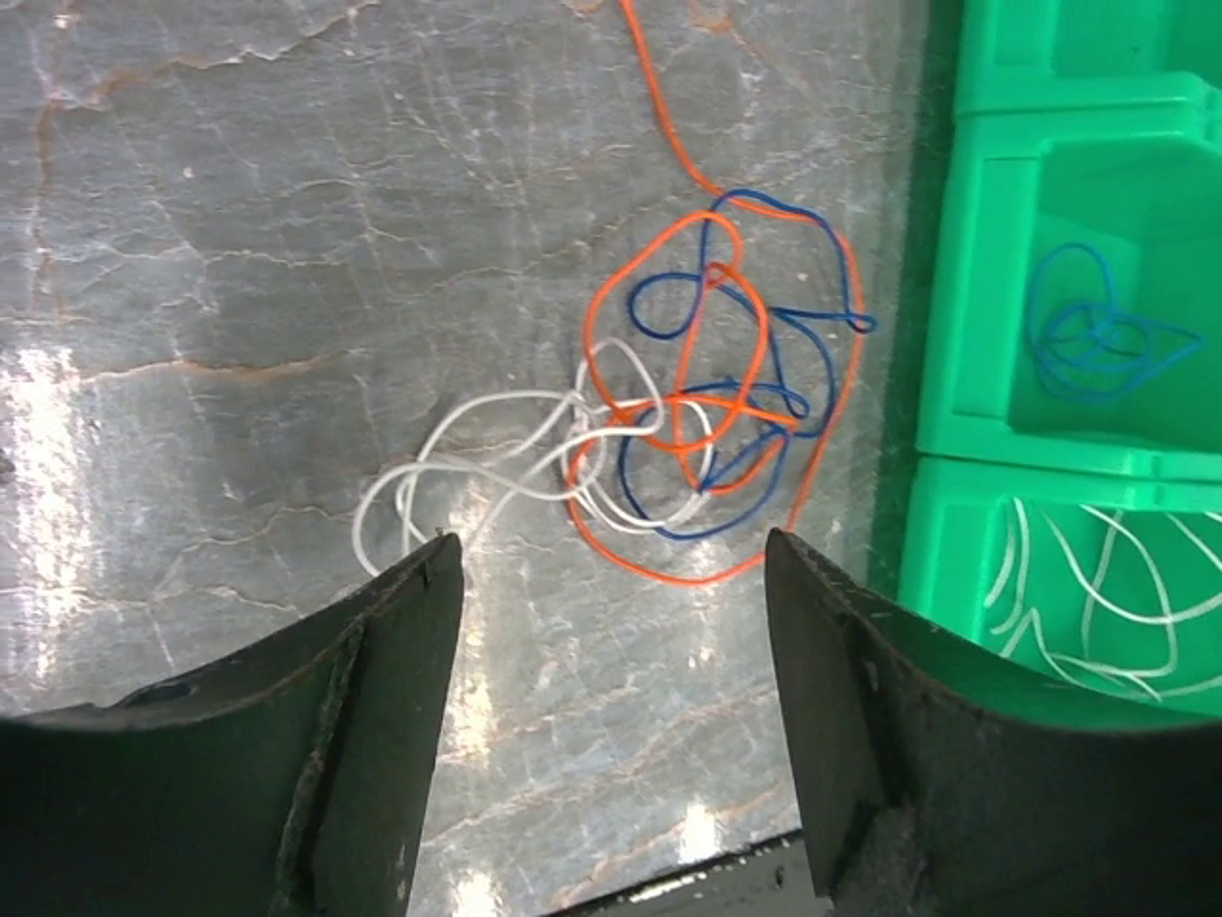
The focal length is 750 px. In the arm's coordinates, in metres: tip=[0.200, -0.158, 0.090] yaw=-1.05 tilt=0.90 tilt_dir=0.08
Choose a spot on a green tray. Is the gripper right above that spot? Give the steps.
Green tray: at (1037, 56)
Where the gripper would land: (481, 506)
Error right in the picture ≈ 0.182 m
Error up in the picture ≈ 0.147 m
Picture right, in the arm's axes = (cos(yaw), sin(yaw)) = (cos(-1.05), sin(-1.05)) = (0.498, -0.867)
Picture up, in the arm's axes = (-sin(yaw), cos(yaw)) = (0.867, 0.498)
Move = error right × picture right + error up × picture up = 0.182 × (0.498, -0.867) + 0.147 × (0.867, 0.498) = (0.218, -0.085) m
Target = tip + move = (0.200, -0.158) + (0.218, -0.085) = (0.418, -0.243) m
Distance to move = √(0.218² + (-0.085)²) = 0.234 m
Lined up (within 0.02 m)? 0.234 ≥ 0.02, so no
